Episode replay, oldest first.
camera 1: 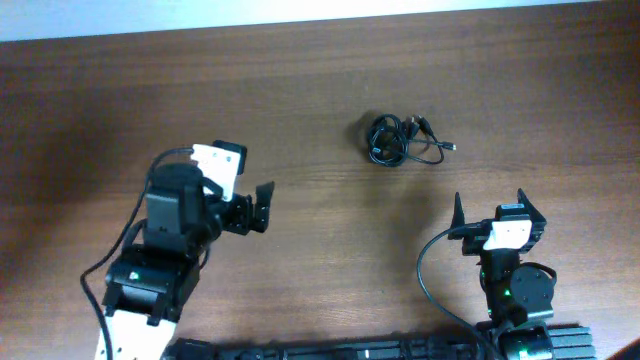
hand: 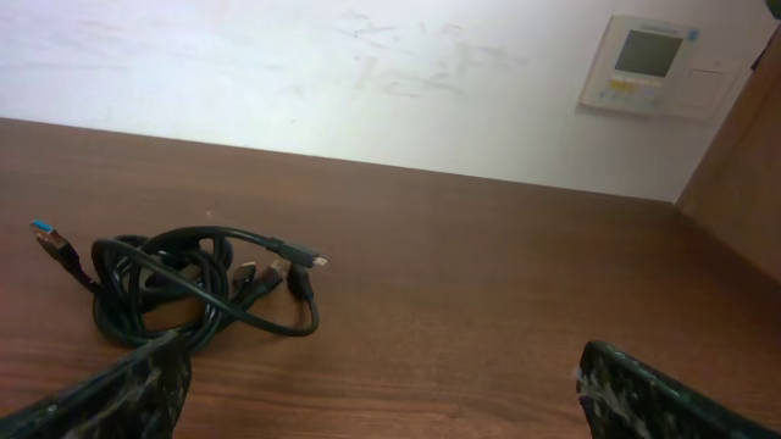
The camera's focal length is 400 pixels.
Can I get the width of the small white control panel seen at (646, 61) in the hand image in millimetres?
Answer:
122 mm
